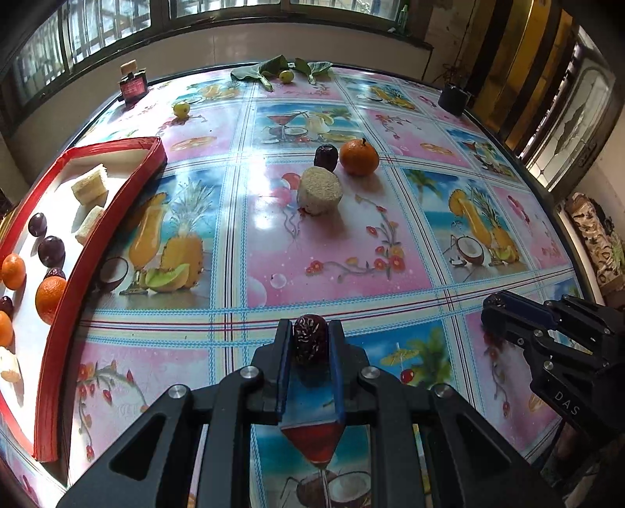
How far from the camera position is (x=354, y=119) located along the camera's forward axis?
255mm

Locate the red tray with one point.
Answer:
(97, 234)

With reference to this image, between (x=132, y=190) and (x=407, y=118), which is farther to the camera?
(x=407, y=118)

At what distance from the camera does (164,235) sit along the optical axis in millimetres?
148

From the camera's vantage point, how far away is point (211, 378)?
108 millimetres

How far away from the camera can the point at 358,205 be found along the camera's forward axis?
0.177 m

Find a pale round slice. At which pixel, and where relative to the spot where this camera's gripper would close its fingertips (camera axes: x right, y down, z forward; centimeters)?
(320,190), offset (0.7, -8.2, 2.0)

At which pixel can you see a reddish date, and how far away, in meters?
[309,339], 0.114 meters

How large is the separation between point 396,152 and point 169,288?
241 mm

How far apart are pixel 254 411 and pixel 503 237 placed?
0.849 ft

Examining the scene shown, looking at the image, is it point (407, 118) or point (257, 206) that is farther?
point (407, 118)

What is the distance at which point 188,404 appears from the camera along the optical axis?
62 mm

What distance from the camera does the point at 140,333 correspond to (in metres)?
0.113

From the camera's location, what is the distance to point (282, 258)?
0.148 metres

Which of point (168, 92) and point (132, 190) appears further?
point (168, 92)

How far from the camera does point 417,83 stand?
15.96 inches

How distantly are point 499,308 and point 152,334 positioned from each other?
0.714 ft

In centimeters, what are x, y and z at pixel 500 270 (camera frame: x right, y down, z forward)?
(16.7, 0.6, 16.3)

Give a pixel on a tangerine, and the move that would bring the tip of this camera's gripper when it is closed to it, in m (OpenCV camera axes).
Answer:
(359, 157), offset (0.040, -0.120, 0.046)

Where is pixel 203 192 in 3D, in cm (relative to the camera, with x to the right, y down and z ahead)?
(-8.3, -5.6, 17.0)

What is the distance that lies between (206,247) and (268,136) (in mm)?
140
